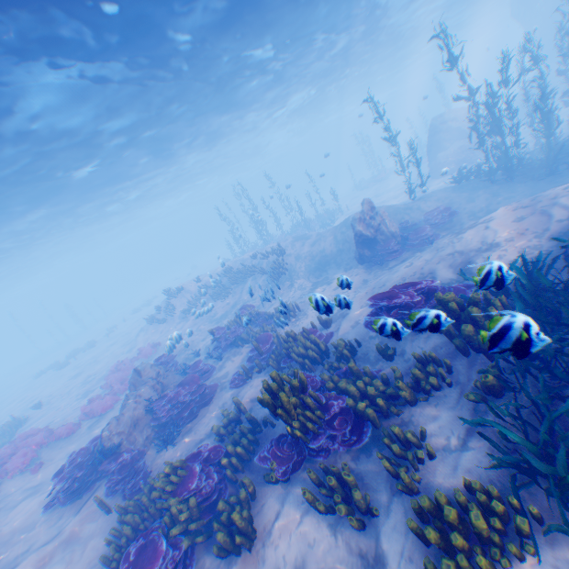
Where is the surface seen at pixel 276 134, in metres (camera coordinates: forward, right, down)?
(44.96, -1.17, -22.83)

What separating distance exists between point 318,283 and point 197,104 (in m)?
14.8

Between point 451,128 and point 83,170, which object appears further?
point 451,128

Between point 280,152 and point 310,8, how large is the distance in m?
56.5

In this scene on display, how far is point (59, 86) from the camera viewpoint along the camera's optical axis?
1170 centimetres

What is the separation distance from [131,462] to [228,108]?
2443 centimetres

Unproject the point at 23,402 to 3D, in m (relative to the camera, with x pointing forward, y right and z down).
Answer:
(23.76, -21.05, 9.54)

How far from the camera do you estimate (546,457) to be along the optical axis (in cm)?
390

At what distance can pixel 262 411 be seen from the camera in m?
8.56

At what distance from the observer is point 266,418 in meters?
7.74

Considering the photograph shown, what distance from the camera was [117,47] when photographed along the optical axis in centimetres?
1126

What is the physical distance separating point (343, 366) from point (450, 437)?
2857 millimetres

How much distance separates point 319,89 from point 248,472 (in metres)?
36.8

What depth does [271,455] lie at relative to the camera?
6.21m

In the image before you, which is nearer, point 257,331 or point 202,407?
point 202,407

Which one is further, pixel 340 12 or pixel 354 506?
pixel 340 12

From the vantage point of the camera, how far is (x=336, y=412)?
608 cm

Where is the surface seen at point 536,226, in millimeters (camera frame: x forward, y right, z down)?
(7464, 6434, -1480)

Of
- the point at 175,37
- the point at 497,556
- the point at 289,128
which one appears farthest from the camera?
the point at 289,128

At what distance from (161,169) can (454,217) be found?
2799 cm

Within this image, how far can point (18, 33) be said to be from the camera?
8763 millimetres

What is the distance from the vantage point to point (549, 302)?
4952mm

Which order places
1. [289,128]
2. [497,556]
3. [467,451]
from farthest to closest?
[289,128], [467,451], [497,556]
